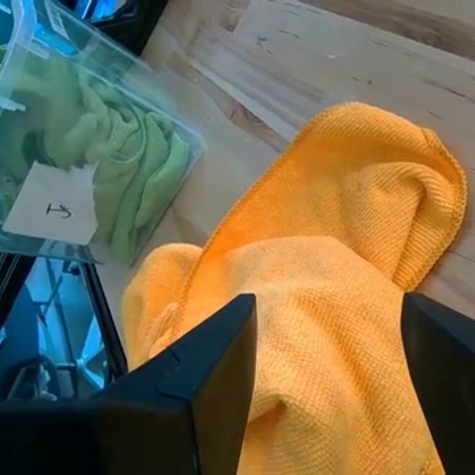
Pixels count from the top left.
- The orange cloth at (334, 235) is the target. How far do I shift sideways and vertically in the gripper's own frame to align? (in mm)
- right: 11 mm / down: 25 mm
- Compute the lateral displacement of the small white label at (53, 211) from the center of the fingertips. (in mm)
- left: 194 mm
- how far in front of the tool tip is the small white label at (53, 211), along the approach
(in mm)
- ~213 mm
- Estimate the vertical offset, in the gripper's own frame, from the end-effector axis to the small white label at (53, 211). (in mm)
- down: 39 mm
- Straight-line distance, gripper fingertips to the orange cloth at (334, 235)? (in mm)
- ~128 mm
